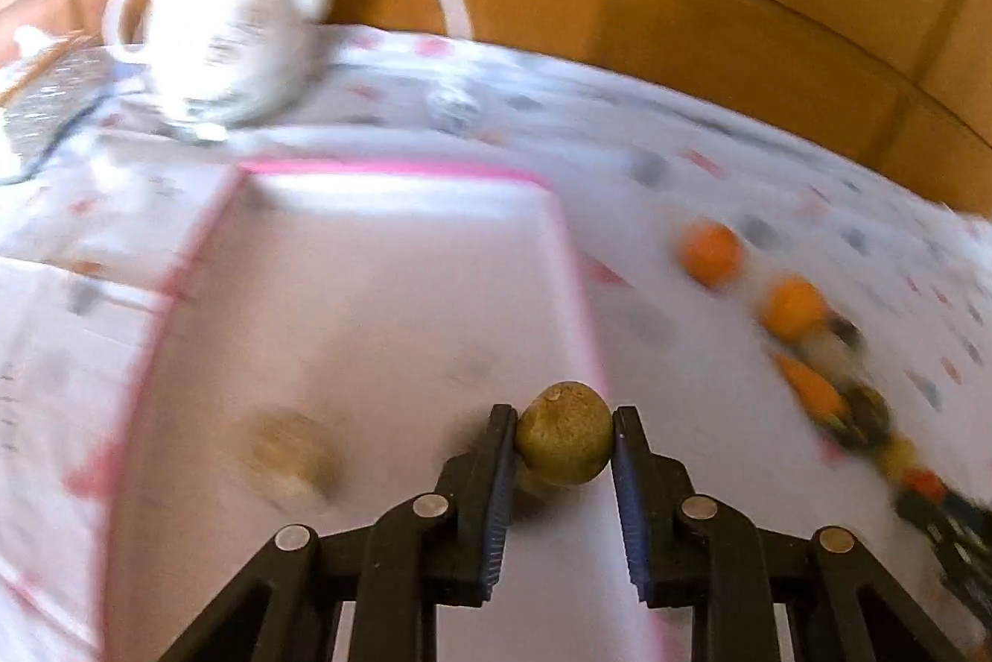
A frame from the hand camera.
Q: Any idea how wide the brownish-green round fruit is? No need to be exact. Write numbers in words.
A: one inch
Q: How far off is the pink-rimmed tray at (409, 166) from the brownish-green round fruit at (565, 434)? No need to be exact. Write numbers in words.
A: eight inches
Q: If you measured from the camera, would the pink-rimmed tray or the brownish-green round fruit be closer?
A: the brownish-green round fruit
